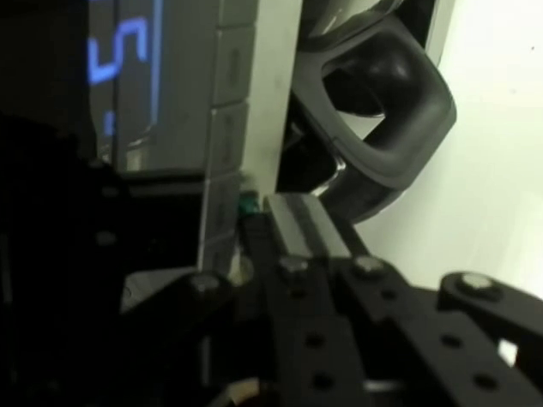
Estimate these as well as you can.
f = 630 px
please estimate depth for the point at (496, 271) About 407 millimetres.
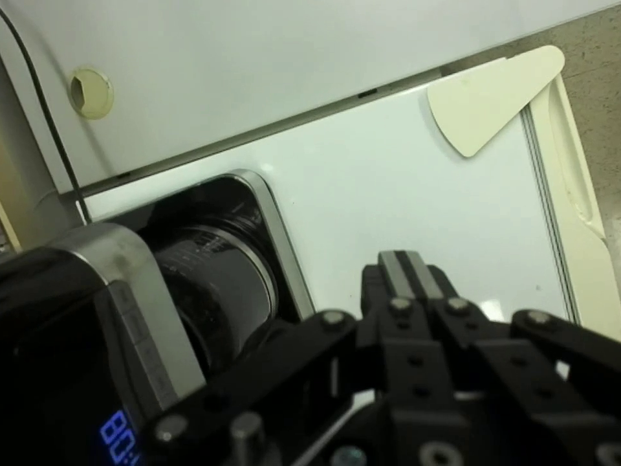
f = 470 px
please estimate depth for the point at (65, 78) About 690 millimetres.
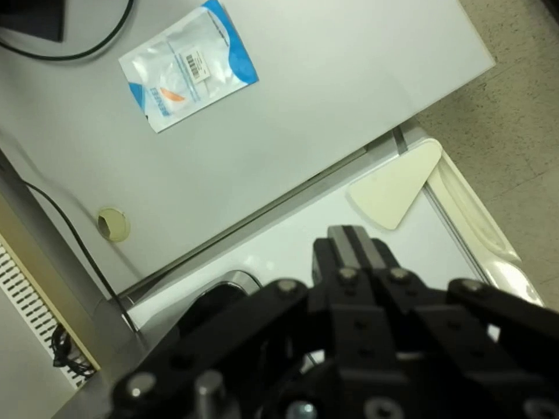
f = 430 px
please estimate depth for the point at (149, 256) About 809 millimetres.
